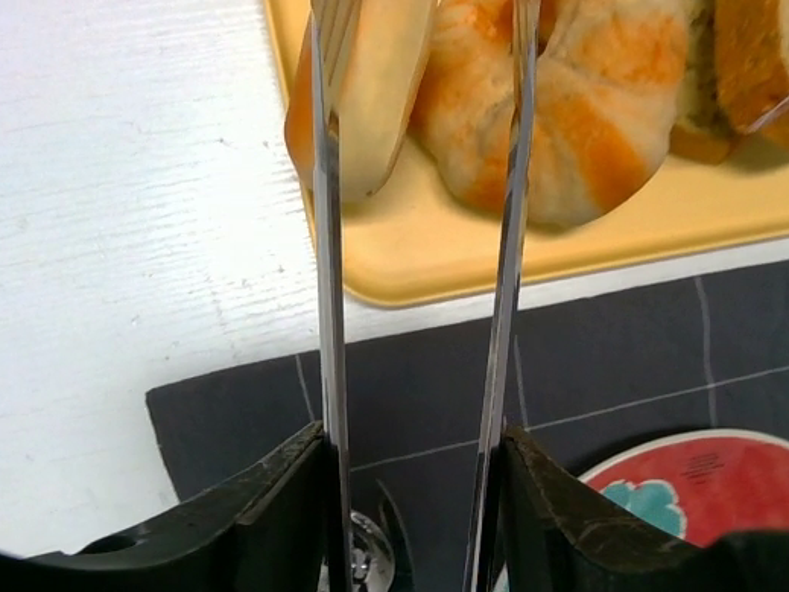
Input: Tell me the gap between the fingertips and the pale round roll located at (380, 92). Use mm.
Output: 115 mm
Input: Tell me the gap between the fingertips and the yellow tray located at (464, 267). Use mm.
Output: 143 mm
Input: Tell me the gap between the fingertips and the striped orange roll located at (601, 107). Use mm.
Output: 141 mm
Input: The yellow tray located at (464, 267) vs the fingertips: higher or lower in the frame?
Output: higher
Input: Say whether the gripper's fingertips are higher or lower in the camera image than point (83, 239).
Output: lower
